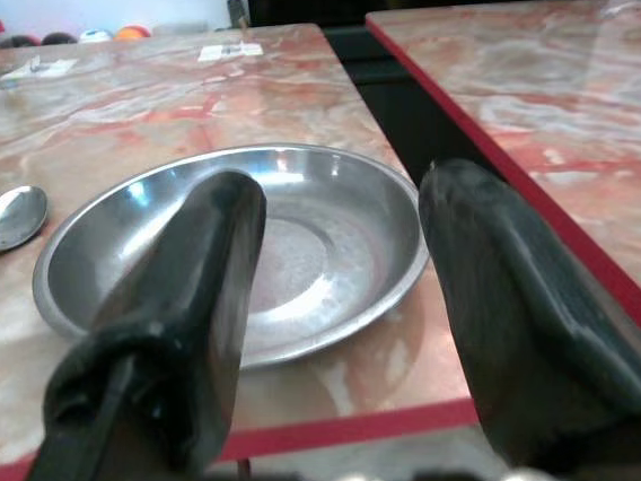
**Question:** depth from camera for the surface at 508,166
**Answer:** approximately 344mm

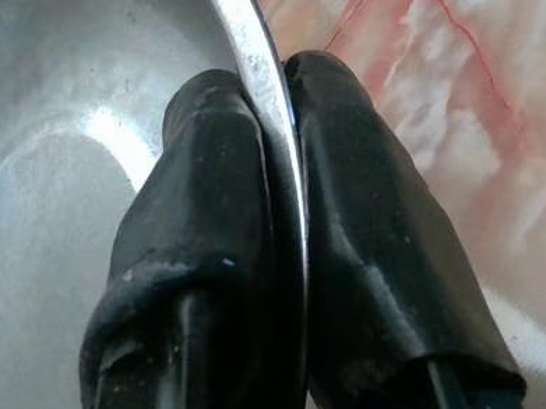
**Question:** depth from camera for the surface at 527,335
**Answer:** approximately 151mm

